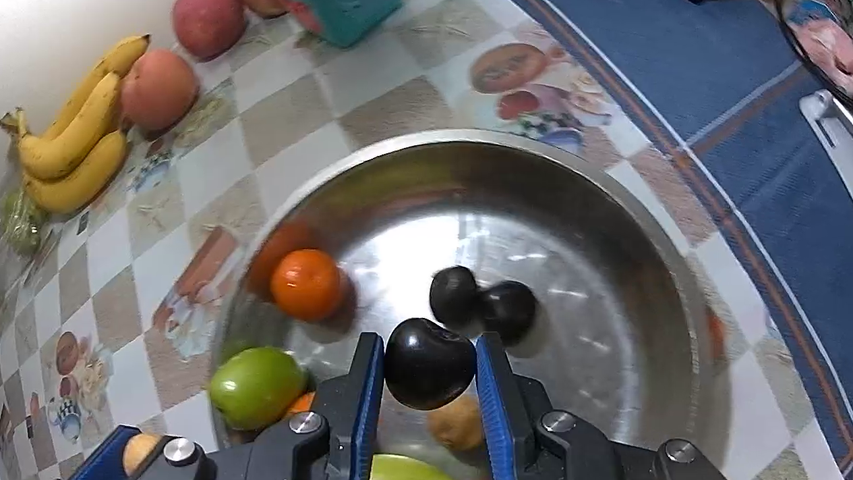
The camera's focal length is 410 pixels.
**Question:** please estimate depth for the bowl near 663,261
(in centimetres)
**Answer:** Maybe 15.2 centimetres.

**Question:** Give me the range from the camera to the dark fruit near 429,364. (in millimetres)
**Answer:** 112 millimetres, roughly.

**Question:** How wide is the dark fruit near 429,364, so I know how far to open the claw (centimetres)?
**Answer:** Roughly 2.8 centimetres.

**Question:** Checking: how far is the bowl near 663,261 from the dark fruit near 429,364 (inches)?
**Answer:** I get 4.3 inches.

